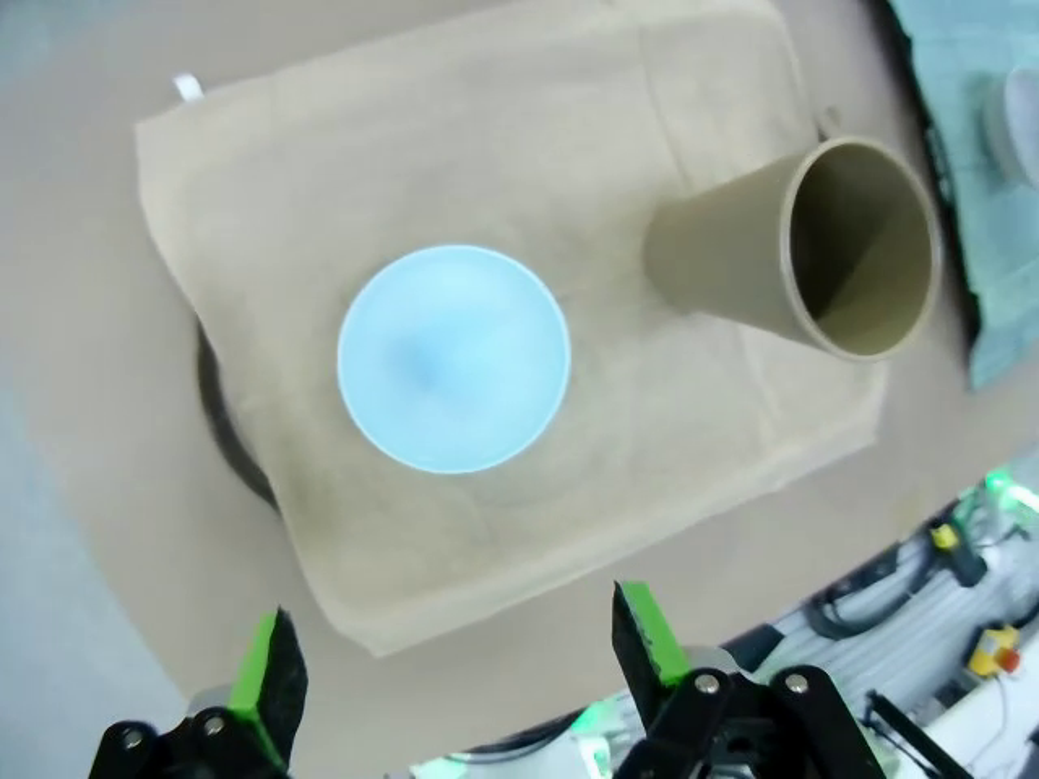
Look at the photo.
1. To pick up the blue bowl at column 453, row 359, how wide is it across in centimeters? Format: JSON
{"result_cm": 11.6}
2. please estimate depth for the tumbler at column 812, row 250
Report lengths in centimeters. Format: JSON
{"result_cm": 26.7}
